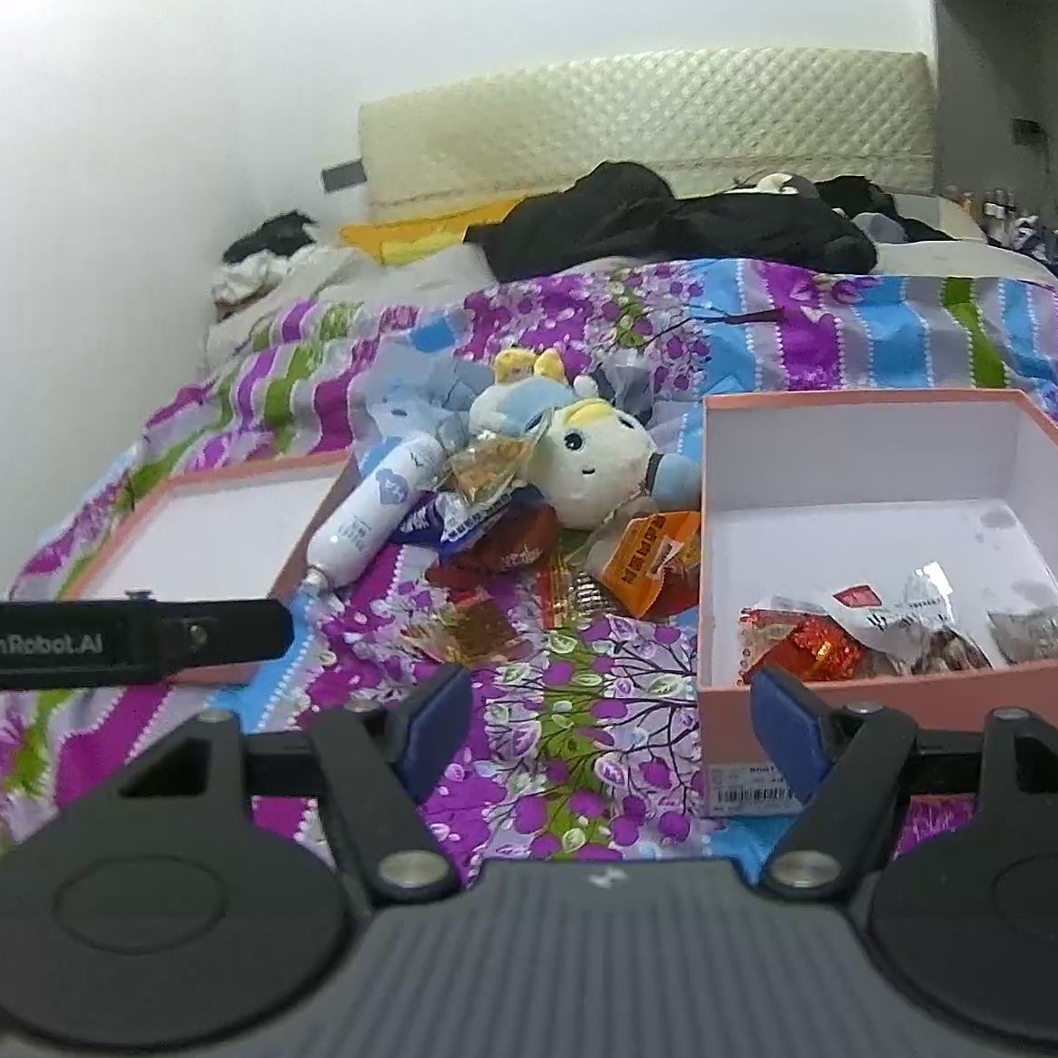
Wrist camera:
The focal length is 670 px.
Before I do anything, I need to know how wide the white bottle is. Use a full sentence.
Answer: The physical width of the white bottle comes out to 2.3in.
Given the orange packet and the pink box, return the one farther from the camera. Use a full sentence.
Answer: Measured from the camera, the farther of the orange packet and the pink box is the orange packet.
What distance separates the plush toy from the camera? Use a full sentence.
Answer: Looking through the camera, the plush toy is about 22.8in away.
